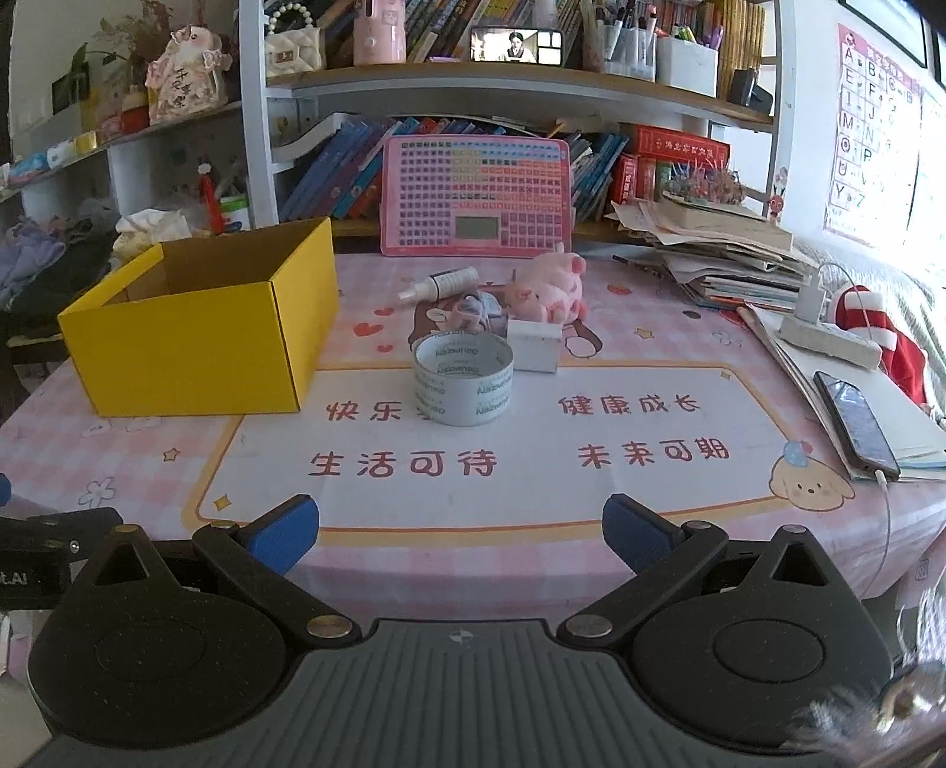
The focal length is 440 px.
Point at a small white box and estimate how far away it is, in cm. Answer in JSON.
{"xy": [534, 344], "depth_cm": 40.1}
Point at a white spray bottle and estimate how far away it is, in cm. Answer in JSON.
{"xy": [441, 282], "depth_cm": 53.8}
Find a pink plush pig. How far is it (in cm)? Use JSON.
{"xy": [548, 289], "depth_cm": 45.7}
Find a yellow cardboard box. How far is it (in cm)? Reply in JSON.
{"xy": [195, 337], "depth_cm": 30.6}
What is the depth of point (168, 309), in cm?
28.8
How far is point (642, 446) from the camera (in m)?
0.333
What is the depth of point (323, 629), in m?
0.056
